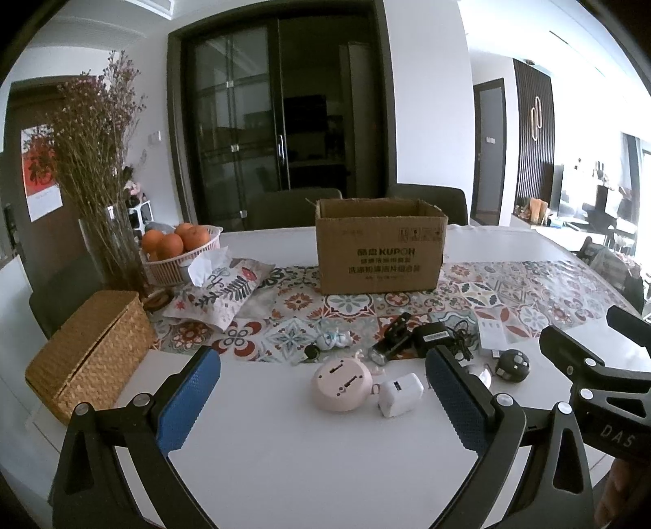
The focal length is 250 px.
> Which of these is closer to the viewer: the black round gadget @ (513, 365) or the floral tissue pouch @ (222, 291)?
the black round gadget
> Which one is farther, camera-wise: the open cardboard box @ (381, 244) or the white charger cube @ (400, 395)?
the open cardboard box
> So how far is the open cardboard box @ (381, 244) from the black round gadget @ (513, 365)? No need to be exact. Don't use digits.
eleven inches
